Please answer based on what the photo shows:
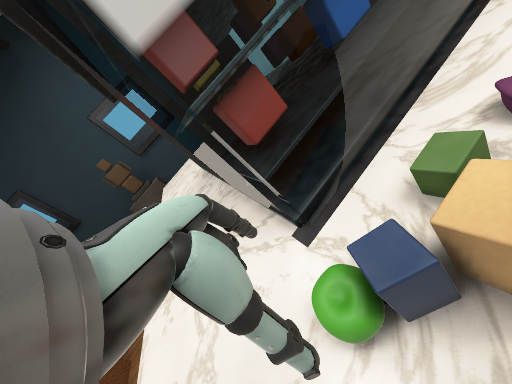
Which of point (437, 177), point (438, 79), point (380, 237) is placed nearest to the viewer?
point (380, 237)

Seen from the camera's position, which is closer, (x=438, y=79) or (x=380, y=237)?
(x=380, y=237)

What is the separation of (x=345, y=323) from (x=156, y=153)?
14.421 feet

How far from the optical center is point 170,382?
0.417 metres

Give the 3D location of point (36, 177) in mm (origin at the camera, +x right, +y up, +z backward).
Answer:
(-3708, 245, -3334)

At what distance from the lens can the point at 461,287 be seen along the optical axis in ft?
0.687

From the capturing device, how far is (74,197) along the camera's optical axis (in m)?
3.590

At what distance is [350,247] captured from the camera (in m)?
0.228

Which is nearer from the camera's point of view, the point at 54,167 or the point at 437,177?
the point at 437,177

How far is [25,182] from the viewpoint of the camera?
129.63 inches

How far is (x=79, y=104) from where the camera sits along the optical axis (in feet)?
11.045

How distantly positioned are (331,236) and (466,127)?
27.2 cm

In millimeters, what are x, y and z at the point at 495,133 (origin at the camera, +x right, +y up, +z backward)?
(337, 82, -278)

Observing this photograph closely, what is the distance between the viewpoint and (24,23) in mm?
512

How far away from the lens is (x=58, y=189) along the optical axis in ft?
11.414

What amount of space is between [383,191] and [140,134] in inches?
168.69

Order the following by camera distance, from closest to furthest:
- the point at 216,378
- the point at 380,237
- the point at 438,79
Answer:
1. the point at 380,237
2. the point at 216,378
3. the point at 438,79

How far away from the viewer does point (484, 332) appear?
0.182 m

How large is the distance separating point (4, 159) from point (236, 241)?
5016 millimetres

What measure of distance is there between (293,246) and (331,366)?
0.197m

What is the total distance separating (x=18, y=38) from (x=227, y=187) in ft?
14.999

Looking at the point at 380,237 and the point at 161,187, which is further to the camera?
the point at 161,187

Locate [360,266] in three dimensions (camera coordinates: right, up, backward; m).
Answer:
(0.110, -0.078, -0.207)
